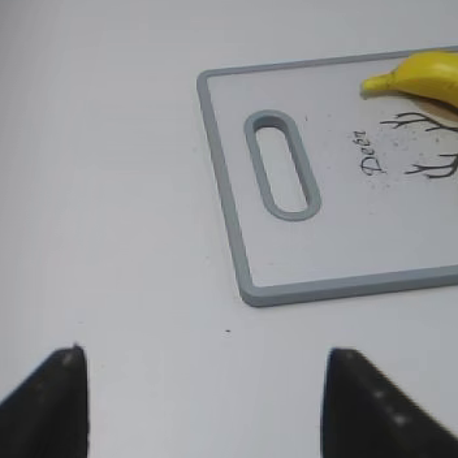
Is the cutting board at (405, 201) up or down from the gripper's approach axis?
down
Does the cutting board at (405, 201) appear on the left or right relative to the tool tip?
right
